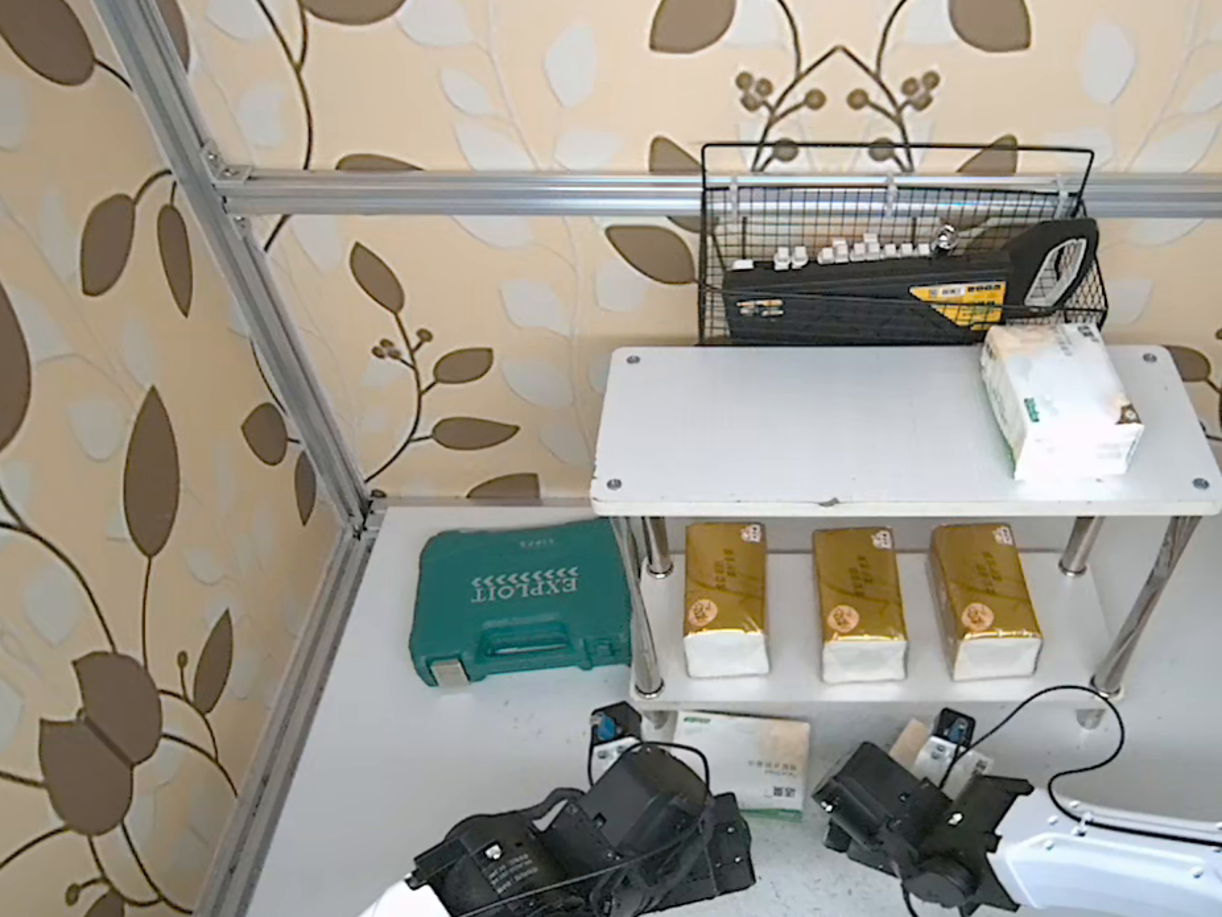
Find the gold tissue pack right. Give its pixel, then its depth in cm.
(991, 624), 93.5 cm
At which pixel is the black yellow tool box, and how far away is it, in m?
(938, 285), 0.819 m
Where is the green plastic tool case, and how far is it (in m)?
(527, 597), 1.070 m
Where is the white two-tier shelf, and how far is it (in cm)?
(800, 442), 79.6 cm
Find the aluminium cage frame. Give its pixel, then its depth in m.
(259, 211), 0.966 m
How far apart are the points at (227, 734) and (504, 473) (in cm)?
43.6
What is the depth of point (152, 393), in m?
0.88
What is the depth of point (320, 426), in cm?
115.3
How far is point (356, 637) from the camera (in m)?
1.11
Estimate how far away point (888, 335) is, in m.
0.87
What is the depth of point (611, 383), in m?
0.85
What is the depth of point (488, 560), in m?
1.12
